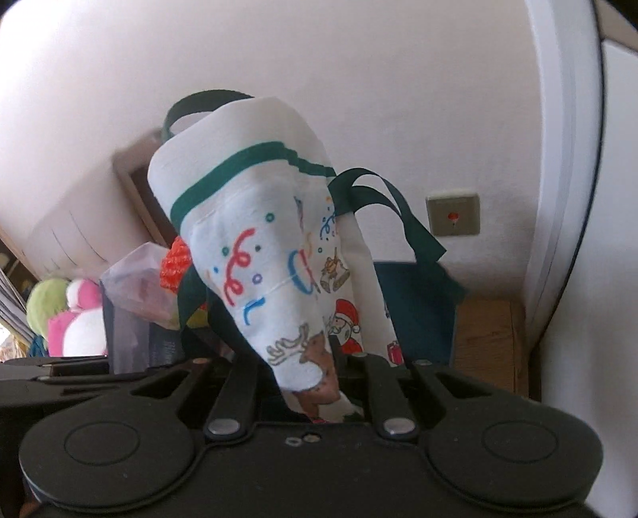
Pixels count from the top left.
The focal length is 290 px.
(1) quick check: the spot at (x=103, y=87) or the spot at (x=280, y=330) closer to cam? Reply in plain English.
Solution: Between the spot at (x=103, y=87) and the spot at (x=280, y=330), the one that comes first in depth is the spot at (x=280, y=330).
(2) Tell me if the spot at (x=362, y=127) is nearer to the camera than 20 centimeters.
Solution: nope
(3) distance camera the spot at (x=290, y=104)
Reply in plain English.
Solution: From the viewpoint of this photo, the spot at (x=290, y=104) is 34.1 centimeters away.
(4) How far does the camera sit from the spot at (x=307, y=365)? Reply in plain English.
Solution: The distance from the camera to the spot at (x=307, y=365) comes out to 7.0 centimeters.
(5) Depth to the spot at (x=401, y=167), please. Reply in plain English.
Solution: The camera sees the spot at (x=401, y=167) at a depth of 36.8 centimeters.
